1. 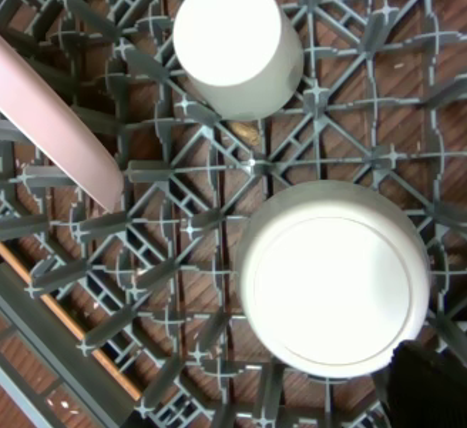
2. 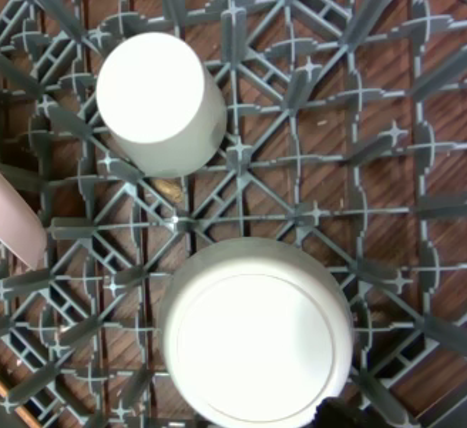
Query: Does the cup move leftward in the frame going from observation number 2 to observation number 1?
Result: no
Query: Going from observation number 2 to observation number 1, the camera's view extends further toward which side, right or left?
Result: left
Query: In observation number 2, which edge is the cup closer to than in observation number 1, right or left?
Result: left
